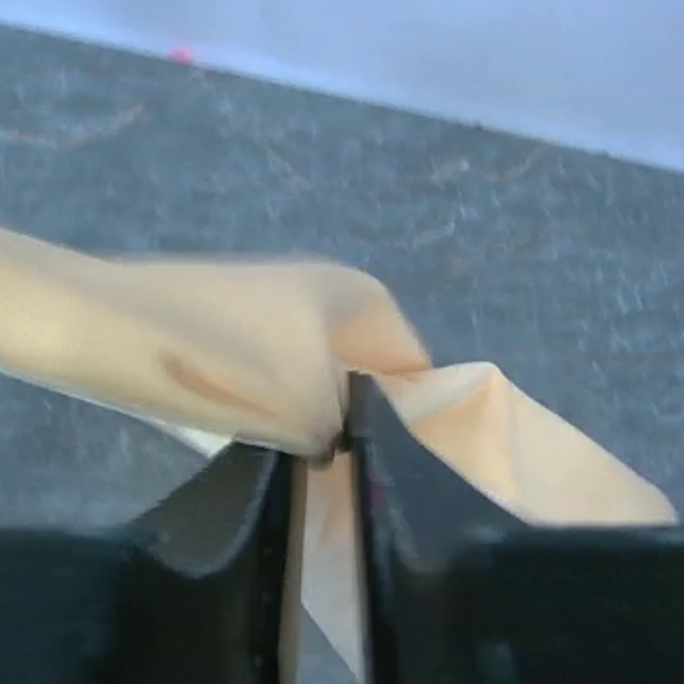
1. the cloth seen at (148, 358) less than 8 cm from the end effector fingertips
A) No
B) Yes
B) Yes
